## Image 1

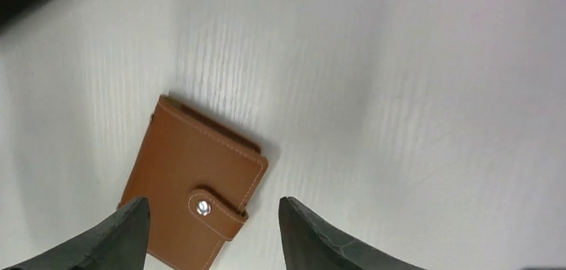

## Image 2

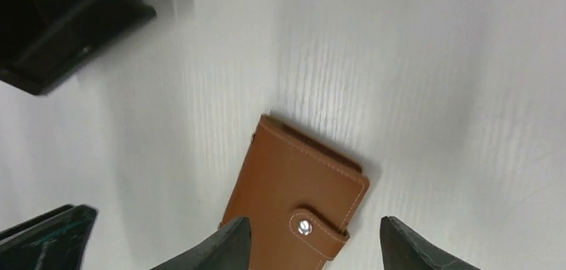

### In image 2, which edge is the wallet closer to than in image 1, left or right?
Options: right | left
right

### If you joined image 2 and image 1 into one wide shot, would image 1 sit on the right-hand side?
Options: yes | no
yes

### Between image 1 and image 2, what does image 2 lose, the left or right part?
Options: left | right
right

